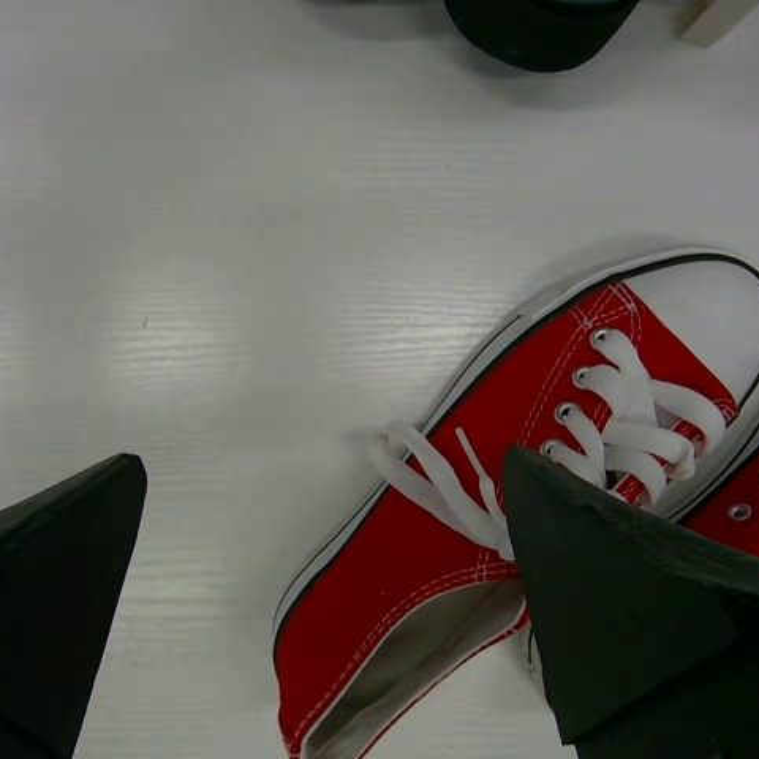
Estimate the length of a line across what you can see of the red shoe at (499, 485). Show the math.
Real size ≈ 23.5 cm
Opposite edges: (279, 681), (747, 265)
Size in the image = √((747 - 279)² + (681 - 265)²) = 626 px
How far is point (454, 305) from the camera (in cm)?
27.2
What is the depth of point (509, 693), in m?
0.27
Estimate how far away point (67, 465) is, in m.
0.26
